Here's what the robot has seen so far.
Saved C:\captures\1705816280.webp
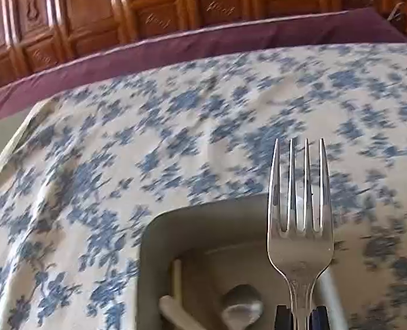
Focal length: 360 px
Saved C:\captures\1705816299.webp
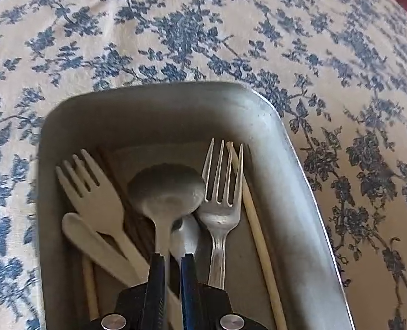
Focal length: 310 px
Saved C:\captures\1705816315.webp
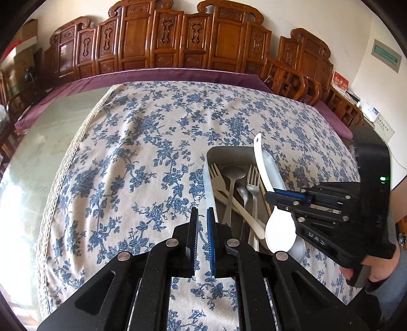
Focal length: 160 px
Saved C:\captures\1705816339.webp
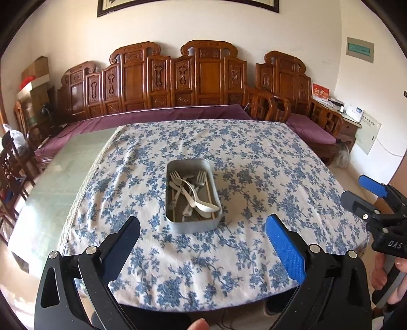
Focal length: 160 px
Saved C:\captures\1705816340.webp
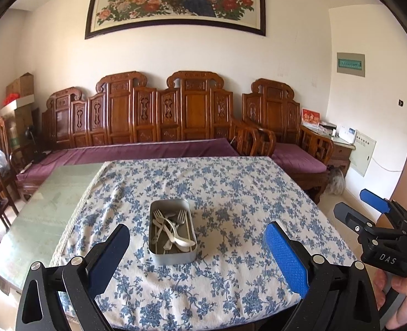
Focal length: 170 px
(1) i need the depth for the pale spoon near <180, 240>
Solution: Close to 39.5 cm.
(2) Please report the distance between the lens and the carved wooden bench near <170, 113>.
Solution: The depth is 146.9 cm.
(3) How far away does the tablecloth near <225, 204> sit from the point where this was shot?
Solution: That's 60.6 cm.
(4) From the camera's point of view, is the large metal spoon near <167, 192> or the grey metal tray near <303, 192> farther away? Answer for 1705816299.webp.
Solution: It's the large metal spoon.
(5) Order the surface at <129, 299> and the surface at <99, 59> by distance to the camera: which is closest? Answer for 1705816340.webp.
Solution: Going with the surface at <129, 299>.
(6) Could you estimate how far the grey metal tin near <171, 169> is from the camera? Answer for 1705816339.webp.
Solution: Roughly 45.8 cm.
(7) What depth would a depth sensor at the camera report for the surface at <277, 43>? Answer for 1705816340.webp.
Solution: That's 134.4 cm.
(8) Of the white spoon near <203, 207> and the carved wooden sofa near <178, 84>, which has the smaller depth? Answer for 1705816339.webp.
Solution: The white spoon is closer to the camera.
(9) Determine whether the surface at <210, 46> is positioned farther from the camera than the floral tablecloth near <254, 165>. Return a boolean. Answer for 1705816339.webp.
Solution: True
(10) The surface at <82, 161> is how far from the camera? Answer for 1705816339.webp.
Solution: Depth: 53.4 cm.
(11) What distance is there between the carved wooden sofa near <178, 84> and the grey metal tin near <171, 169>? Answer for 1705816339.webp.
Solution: That's roughly 112.4 cm.
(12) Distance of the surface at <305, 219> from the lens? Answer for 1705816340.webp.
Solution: Around 53.4 cm.
